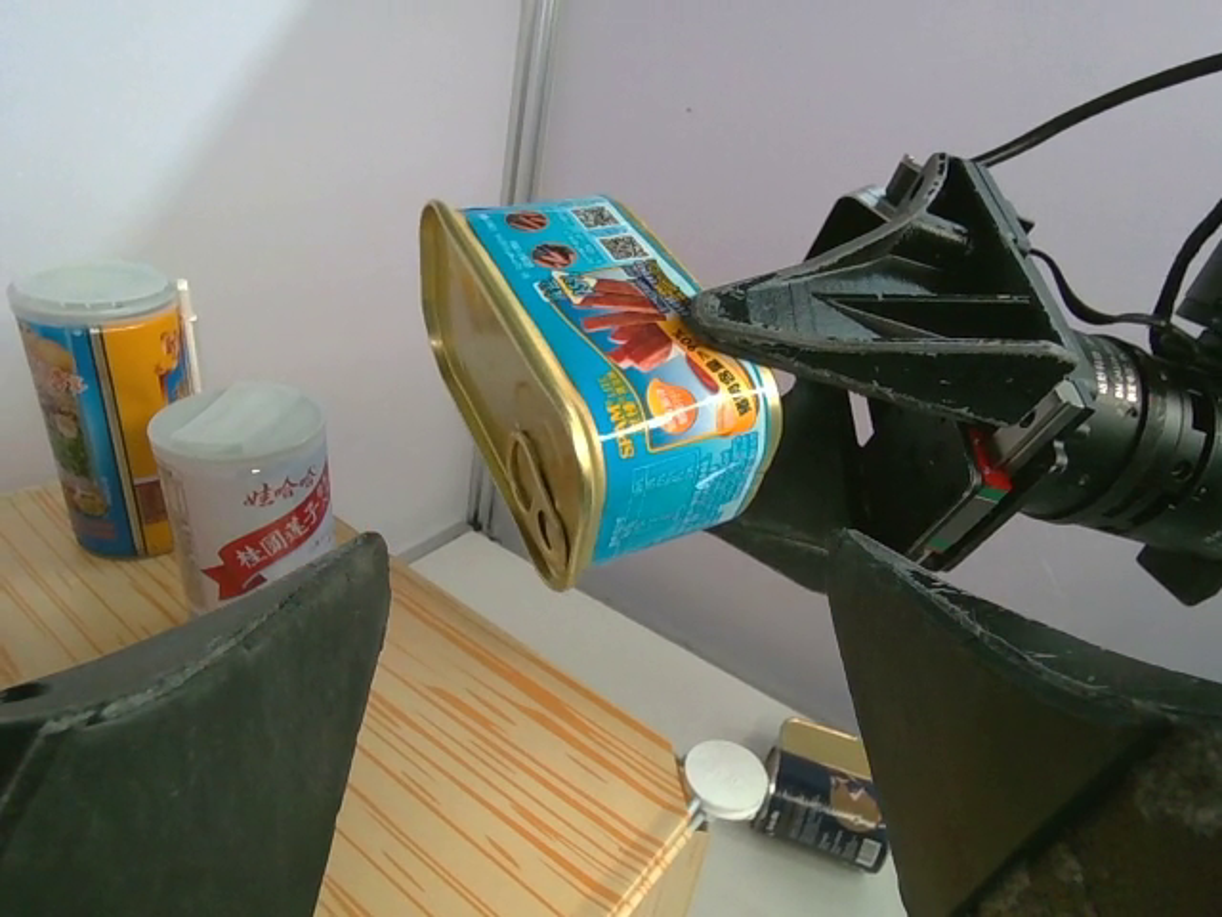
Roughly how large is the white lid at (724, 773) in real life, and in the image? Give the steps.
Actual size ~ 3.5 cm
Endpoints: (704, 742), (752, 816)
Apparent size = sqrt((752 - 704)**2 + (816 - 742)**2) = 88 px
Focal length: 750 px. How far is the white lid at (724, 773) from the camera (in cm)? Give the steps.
Distance from the camera = focal length * actual size / apparent size = 750 * 3.5 / 88 = 29.8 cm
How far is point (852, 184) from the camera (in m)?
0.68
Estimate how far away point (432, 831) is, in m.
0.28
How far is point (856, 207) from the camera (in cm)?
27.5
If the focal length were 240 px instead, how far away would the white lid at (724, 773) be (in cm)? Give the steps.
Distance from the camera = focal length * actual size / apparent size = 240 * 3.5 / 88 = 9.5 cm
